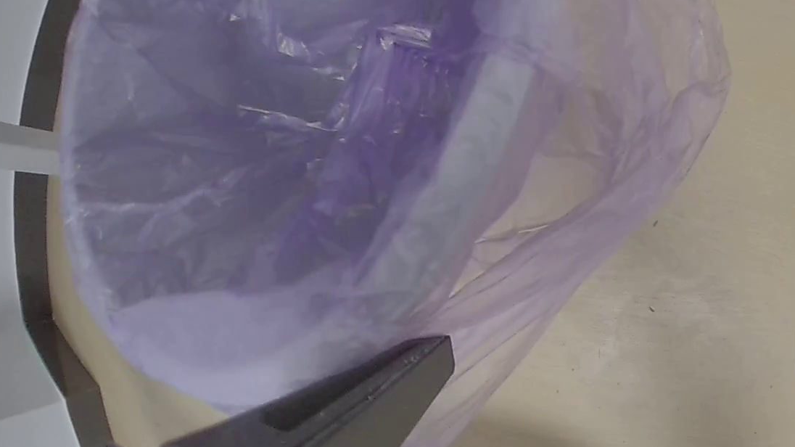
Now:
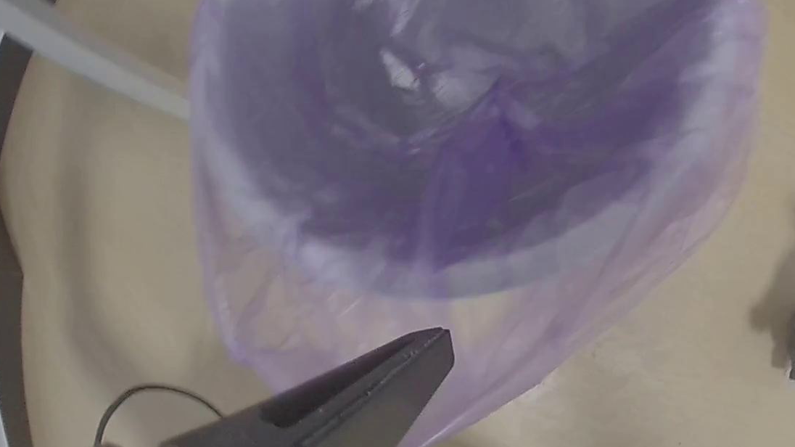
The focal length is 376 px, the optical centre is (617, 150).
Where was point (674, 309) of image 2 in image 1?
[731, 238]
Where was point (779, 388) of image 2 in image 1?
out of view
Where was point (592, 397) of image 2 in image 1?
[661, 357]
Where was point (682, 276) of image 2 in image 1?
[731, 198]
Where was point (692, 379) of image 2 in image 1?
[769, 312]
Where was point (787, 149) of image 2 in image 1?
out of view
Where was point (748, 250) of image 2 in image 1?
out of view
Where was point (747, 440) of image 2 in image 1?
out of view
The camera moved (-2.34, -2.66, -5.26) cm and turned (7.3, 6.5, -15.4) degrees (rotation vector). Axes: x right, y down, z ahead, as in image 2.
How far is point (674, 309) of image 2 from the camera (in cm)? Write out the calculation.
Same point in image 1: (731, 238)
Lens distortion: too large to triangulate
Depth by eye ≈ 36.0 cm
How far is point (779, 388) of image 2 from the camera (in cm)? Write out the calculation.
Same point in image 1: out of view, so can't triangulate
Depth by eye ≈ 36.4 cm
